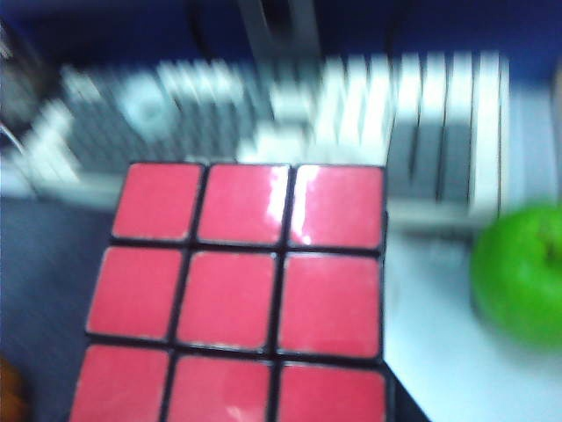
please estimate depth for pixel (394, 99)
Around 317 mm.
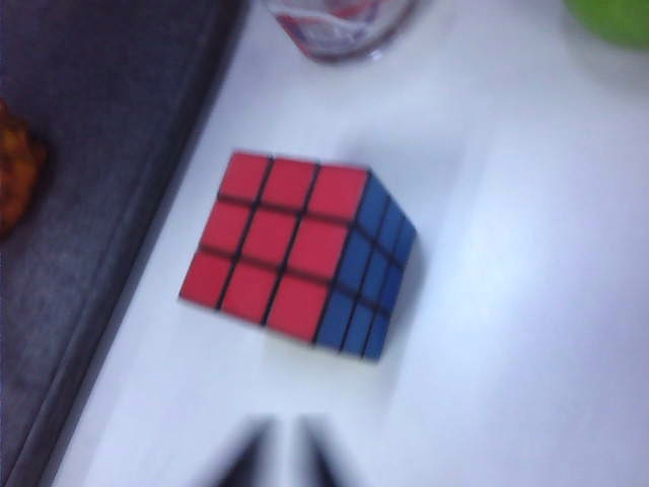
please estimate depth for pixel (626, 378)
Around 146 mm.
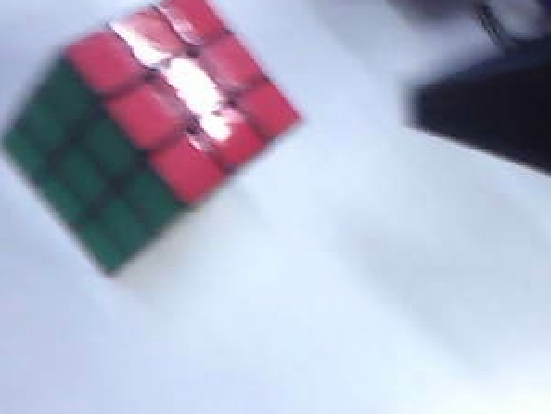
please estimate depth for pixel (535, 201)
Around 407 mm.
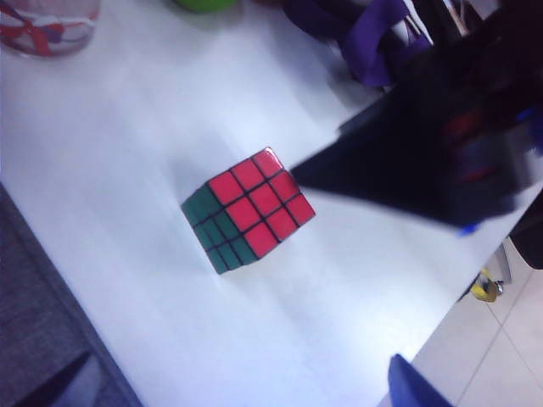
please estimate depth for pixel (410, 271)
Around 368 mm.
